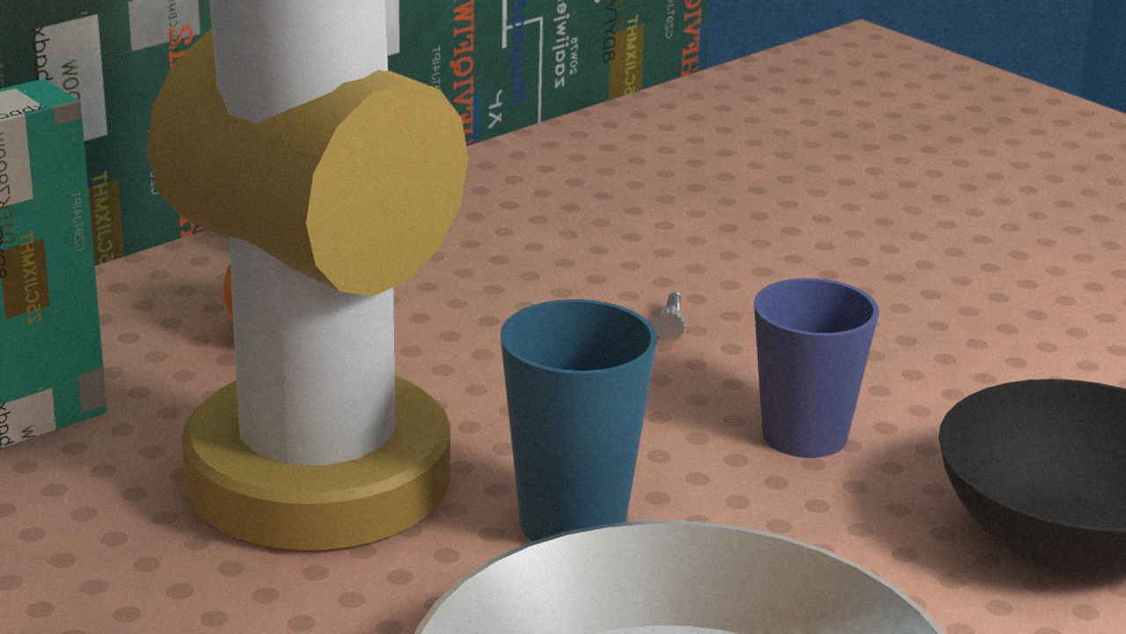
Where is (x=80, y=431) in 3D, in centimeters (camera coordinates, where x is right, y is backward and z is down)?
(-26.0, -116.0, 6.1)

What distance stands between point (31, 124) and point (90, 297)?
0.107m

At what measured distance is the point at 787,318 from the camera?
1168 mm

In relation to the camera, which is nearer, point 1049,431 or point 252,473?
point 252,473

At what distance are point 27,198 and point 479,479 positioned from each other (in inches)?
10.75

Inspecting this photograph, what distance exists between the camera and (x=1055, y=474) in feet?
3.702

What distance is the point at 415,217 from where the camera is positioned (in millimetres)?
1021

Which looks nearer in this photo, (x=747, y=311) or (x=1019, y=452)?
(x=1019, y=452)

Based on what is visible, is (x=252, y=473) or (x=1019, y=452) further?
(x=1019, y=452)

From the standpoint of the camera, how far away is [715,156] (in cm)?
151.0

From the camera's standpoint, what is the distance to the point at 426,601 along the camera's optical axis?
3.374 feet

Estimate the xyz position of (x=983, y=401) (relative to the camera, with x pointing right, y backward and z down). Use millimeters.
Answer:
(219, -1121, 44)

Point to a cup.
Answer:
[575, 410]

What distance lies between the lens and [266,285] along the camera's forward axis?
1027 mm

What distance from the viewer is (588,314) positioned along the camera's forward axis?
42.28 inches

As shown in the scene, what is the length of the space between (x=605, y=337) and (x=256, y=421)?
17.9 centimetres

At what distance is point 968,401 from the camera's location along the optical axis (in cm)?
111.2

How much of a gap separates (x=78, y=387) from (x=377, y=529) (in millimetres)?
205
